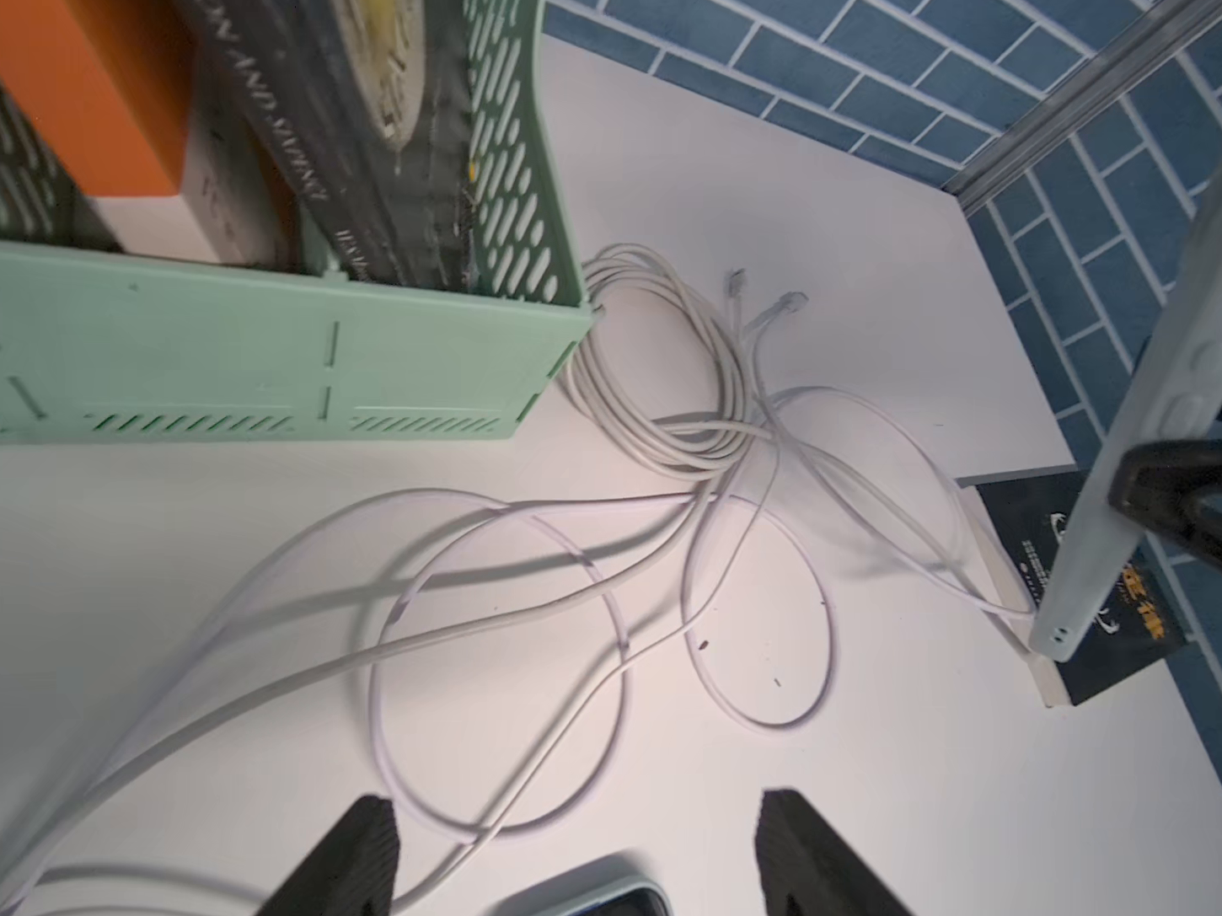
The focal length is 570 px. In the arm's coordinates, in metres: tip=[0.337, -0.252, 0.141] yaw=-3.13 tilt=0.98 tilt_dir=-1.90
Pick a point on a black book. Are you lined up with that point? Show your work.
Black book: at (329, 24)
Spot straight below the gripper: (414, 775)
Error right in the picture ≈ -0.062 m
Error up in the picture ≈ 0.128 m
Picture right, in the arm's axes = (cos(yaw), sin(yaw)) = (cos(-3.13), sin(-3.13)) = (-1.000, -0.012)
Picture up, in the arm's axes = (-sin(yaw), cos(yaw)) = (0.012, -1.000)
Move = error right * picture right + error up * picture up = -0.062 * (-1.000, -0.012) + 0.128 * (0.012, -1.000) = (0.064, -0.127) m
Goal = tip + move = (0.337, -0.252) + (0.064, -0.127) = (0.401, -0.379) m
Distance to move = sqrt(0.064^2 + (-0.127)^2) = 0.142 m
Lined up (within 0.02 m)? 0.142 >= 0.02, so no
